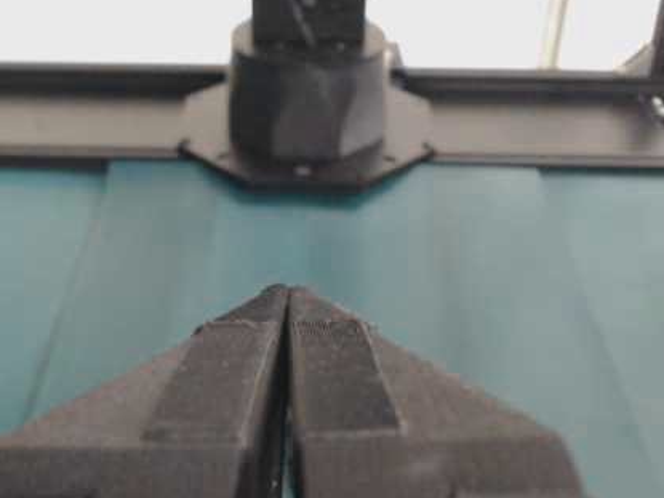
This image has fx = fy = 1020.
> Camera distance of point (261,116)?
Around 23.3 inches.
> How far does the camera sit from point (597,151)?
Depth: 25.3 inches.
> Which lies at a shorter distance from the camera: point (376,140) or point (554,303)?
It looks like point (554,303) is nearer.
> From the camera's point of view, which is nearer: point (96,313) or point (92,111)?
Point (96,313) is closer to the camera.
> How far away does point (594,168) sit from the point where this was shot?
Close to 24.3 inches.
